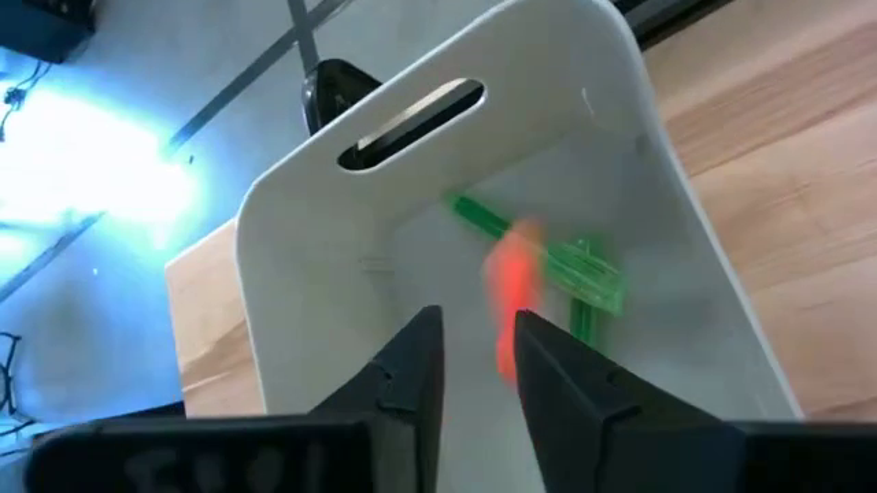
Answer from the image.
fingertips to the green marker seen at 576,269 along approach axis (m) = 0.058
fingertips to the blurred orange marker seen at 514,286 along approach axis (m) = 0.068
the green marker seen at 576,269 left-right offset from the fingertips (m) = 0.040 to the right
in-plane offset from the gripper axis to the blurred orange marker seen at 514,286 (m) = 0.019 to the right, 0.020 down
